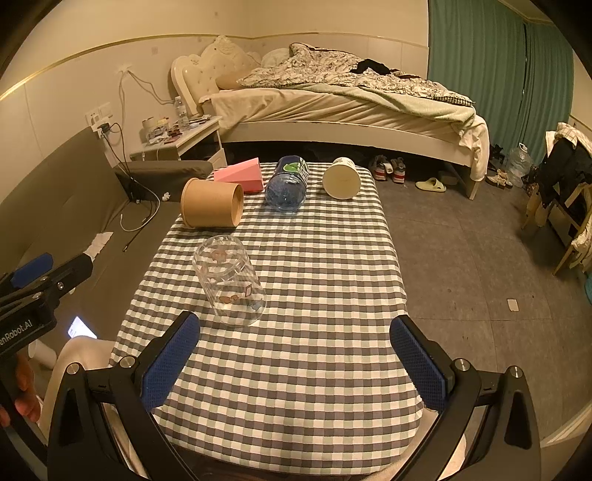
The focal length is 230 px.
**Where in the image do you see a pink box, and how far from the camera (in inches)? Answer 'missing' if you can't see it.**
(242,176), 17 inches

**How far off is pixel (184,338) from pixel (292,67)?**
That's roughly 70 inches.

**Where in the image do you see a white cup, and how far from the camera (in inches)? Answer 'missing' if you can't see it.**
(342,178), 16 inches

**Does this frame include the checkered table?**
Yes.

